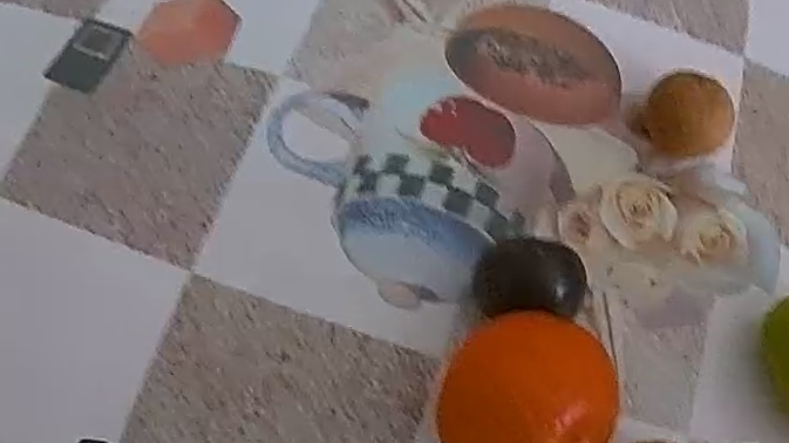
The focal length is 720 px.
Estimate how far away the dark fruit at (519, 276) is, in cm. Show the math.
True size ≈ 2.6 cm
Opposite edges: (474, 276), (586, 278)
Size in the image = √((586 − 474)² + (278 − 276)²) = 112 px
Distance from the camera = focal length × true size / size in the image = 720 × 2.6 / 112 = 16.7 cm
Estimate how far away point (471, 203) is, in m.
0.189
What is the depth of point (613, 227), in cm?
19.0
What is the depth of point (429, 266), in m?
0.183
